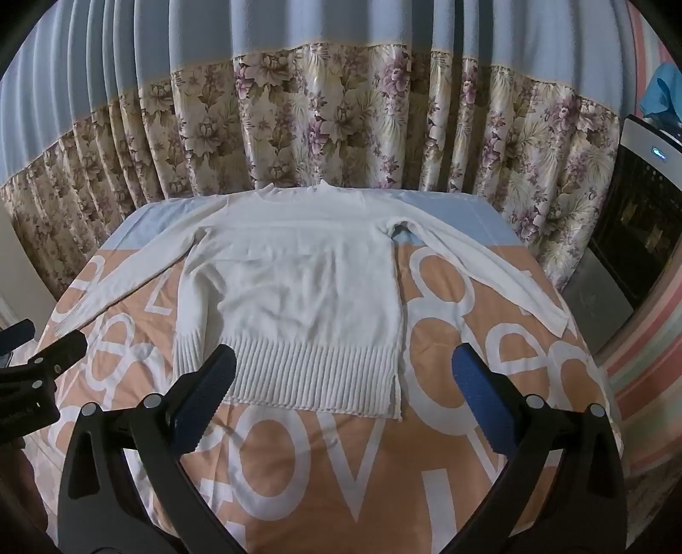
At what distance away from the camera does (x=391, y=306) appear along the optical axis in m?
0.35

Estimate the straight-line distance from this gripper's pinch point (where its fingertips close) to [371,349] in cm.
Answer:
19.0

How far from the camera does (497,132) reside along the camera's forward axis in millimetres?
599

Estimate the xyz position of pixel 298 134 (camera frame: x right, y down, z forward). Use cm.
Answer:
(-14.2, -45.2, 77.4)

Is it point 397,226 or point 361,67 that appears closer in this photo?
point 397,226

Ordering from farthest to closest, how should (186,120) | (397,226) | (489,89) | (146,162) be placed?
1. (146,162)
2. (186,120)
3. (489,89)
4. (397,226)

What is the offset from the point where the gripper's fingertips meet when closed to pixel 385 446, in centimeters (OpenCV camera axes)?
(4.4, 13.9, 9.1)

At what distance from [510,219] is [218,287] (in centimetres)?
92.6

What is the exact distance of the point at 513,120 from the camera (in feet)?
1.97

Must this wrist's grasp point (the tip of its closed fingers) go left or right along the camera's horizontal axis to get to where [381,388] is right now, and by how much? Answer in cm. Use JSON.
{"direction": "right", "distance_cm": 4.3}

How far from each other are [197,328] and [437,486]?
334mm

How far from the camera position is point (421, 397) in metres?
0.26

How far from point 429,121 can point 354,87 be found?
0.25 m

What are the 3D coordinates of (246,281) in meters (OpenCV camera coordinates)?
(-0.147, 0.014, 0.387)

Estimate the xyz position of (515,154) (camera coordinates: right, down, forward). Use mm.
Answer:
(586, -396, 675)

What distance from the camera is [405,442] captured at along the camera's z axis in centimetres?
22.1

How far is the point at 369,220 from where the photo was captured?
510 millimetres

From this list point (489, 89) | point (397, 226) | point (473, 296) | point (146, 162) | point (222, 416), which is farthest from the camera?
point (146, 162)

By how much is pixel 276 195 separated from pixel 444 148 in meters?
0.52

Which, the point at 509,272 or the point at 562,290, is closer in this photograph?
the point at 509,272

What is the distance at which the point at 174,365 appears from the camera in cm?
25.4

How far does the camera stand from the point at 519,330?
1.033ft

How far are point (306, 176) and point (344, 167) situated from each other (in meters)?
0.14

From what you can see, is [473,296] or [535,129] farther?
[535,129]

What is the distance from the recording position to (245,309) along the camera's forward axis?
0.35 m

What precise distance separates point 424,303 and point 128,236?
0.70 metres

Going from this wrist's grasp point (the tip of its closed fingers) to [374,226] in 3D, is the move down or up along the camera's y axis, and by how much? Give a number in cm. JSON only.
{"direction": "up", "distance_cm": 12.3}
